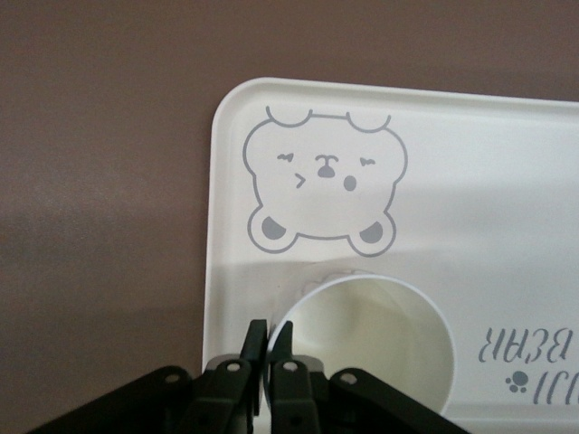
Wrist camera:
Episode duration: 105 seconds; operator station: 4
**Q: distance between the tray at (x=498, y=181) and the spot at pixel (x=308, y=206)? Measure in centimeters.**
13

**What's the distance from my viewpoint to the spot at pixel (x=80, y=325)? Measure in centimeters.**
22

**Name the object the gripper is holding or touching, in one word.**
Cup

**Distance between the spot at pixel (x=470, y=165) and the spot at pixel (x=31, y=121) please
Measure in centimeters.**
28

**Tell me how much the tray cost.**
Can't tell from the photo.

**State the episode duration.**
The episode duration is 105 seconds.

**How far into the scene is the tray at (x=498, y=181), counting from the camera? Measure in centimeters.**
23

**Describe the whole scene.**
A white tray with rounded corners lies on a plain brown surface, with a grey cartoon bear outline and some grey lettering printed on it, both appearing upside down. A white cup stands near the bottom of the view, and black gripper fingers reach in from below at its rim.

